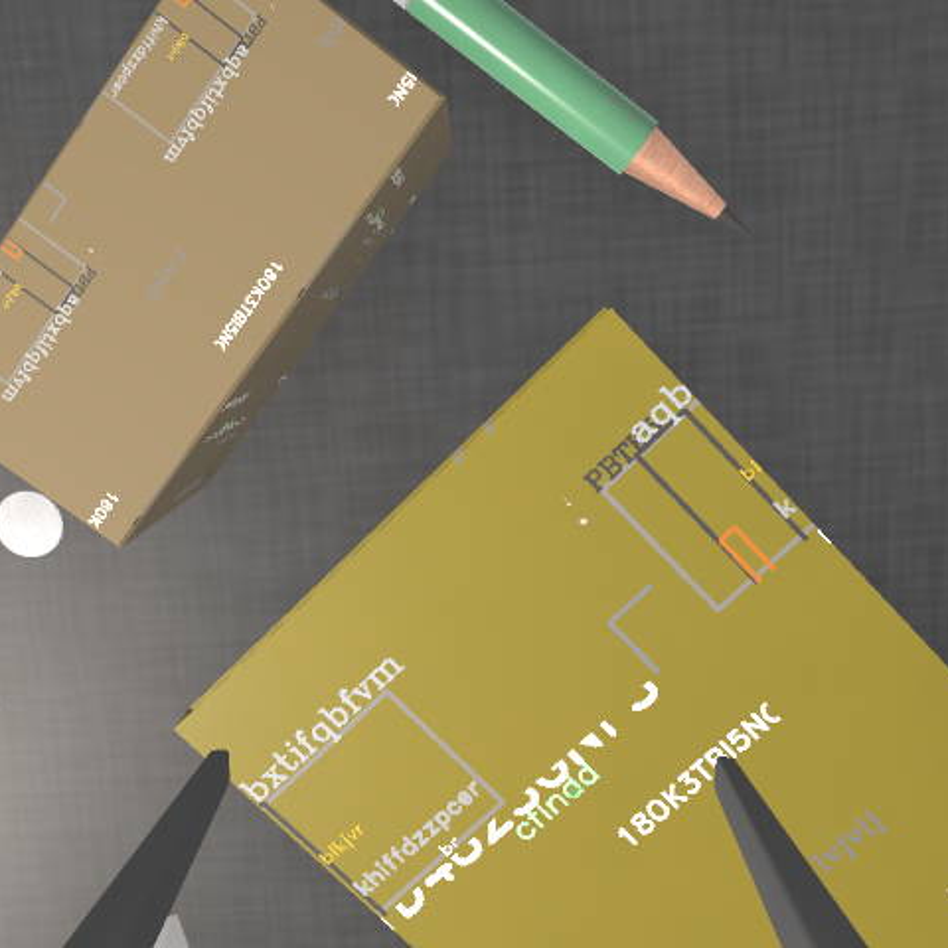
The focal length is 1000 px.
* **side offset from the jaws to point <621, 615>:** 3.8cm to the right
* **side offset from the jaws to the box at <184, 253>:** 5.5cm to the left
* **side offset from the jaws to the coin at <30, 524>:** 12.0cm to the left
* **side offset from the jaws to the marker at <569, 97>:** 2.2cm to the right
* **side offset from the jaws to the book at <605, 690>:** 3.5cm to the right
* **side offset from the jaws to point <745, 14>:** 6.7cm to the right
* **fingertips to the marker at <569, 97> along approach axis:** 10.3cm
